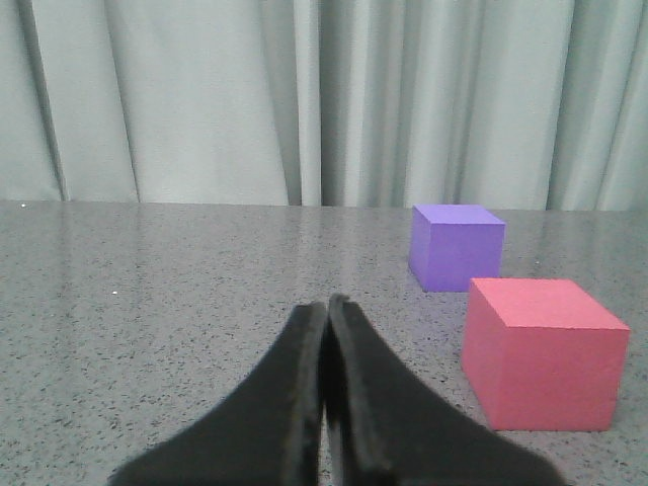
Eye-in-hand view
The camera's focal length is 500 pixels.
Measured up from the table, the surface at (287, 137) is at 8.8 cm.
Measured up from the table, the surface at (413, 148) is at 8.0 cm.
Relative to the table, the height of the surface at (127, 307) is 0.0 cm.
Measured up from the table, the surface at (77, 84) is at 14.9 cm.
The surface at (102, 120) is 10.7 cm above the table.
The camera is 17.1 cm above the table.
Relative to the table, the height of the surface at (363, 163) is 5.9 cm.
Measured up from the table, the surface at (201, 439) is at 12.6 cm.
